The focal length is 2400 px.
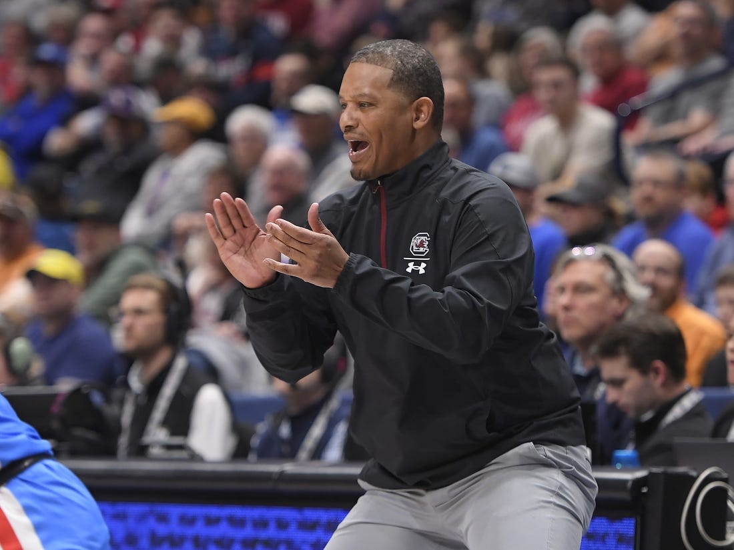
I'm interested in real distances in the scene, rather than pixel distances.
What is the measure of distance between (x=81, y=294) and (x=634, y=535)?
11285 millimetres

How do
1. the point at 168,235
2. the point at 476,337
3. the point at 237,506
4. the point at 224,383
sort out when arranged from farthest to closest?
the point at 168,235 → the point at 224,383 → the point at 237,506 → the point at 476,337

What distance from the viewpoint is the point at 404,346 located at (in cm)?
618

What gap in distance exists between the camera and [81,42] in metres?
29.3

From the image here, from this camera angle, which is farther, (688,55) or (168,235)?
(168,235)

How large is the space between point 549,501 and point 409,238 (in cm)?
80

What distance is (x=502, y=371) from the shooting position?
20.2 feet

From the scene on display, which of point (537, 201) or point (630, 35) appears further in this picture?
point (630, 35)

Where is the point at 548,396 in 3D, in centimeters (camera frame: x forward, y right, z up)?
(623, 47, -31)

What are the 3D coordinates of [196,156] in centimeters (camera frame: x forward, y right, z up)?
(2153, -153, 106)

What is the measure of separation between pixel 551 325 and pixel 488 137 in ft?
21.1

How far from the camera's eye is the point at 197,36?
28219 millimetres

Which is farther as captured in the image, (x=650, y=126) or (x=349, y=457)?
(x=650, y=126)

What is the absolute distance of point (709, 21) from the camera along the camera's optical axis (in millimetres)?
17672

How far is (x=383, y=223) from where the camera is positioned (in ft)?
21.0

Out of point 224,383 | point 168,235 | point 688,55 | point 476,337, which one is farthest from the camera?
point 168,235

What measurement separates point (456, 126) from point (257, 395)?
17.1 feet

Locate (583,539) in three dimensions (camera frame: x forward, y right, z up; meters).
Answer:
(7.95, 0.72, -0.88)

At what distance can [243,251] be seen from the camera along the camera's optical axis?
6.40 meters

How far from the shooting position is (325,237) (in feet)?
18.7

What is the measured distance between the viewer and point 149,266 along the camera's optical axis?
17.9m

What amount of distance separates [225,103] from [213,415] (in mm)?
13499

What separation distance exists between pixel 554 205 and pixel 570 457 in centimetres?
943
